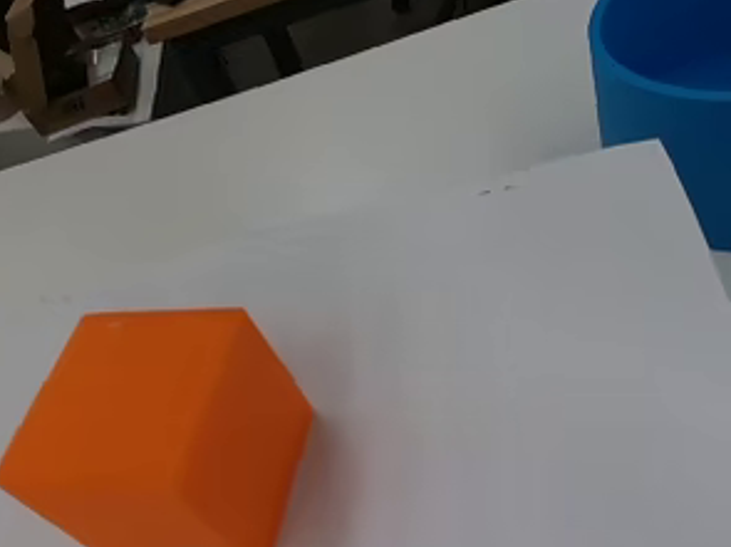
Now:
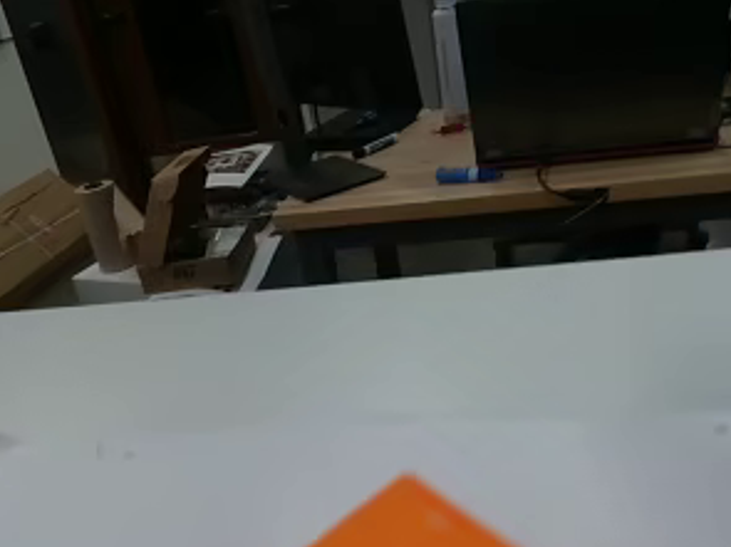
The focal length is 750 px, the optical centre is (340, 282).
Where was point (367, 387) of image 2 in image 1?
[257, 203]
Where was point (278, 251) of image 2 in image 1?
[164, 57]
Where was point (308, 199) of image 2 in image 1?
[172, 1]
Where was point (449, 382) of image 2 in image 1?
[327, 181]
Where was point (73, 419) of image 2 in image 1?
[0, 295]
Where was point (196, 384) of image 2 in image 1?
[104, 236]
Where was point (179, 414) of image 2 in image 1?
[95, 268]
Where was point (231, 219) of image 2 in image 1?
[104, 36]
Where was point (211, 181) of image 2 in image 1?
[70, 0]
